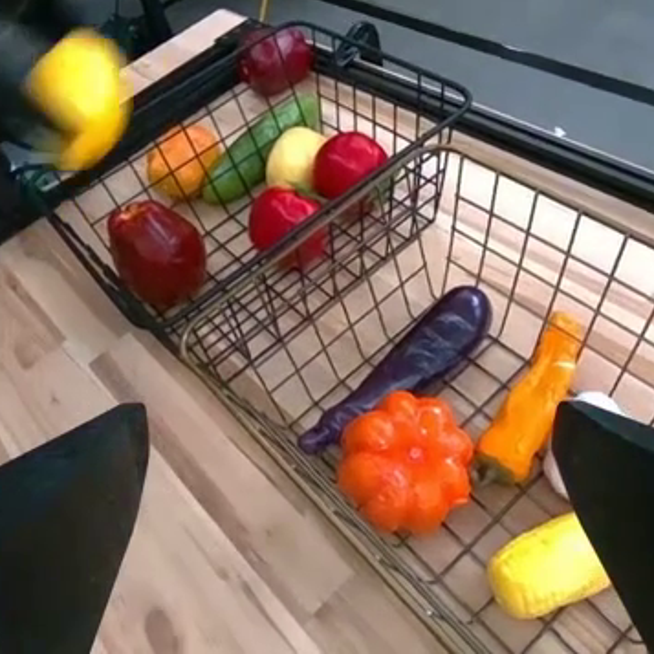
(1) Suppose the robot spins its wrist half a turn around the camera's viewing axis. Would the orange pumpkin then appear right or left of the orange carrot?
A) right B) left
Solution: A)
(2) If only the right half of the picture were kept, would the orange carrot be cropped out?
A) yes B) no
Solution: B)
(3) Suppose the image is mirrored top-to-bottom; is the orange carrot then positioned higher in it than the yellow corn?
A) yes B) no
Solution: B)
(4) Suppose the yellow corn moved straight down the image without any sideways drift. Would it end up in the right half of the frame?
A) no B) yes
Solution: B)
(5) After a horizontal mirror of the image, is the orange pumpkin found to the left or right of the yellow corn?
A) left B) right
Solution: B)
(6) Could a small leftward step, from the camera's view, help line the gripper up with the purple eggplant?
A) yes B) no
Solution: B)
